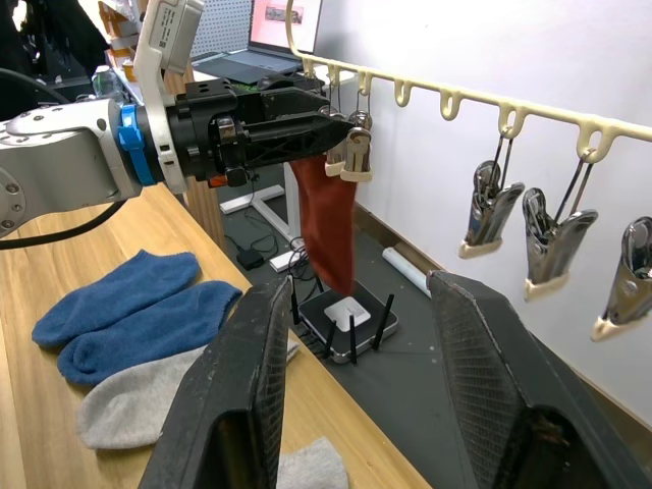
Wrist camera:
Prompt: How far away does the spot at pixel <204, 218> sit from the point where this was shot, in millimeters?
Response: 663

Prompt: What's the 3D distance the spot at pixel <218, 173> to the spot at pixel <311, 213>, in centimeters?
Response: 15.2

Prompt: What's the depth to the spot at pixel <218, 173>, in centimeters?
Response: 26.1

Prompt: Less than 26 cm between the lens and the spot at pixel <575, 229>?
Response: yes

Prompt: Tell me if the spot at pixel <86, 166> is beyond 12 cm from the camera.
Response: yes

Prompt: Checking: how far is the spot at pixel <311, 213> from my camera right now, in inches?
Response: 15.8

